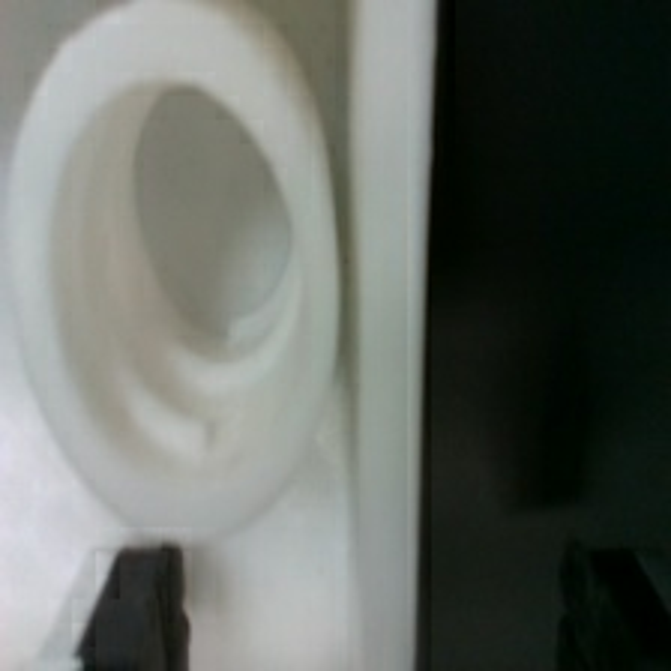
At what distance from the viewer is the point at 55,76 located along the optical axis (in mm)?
59
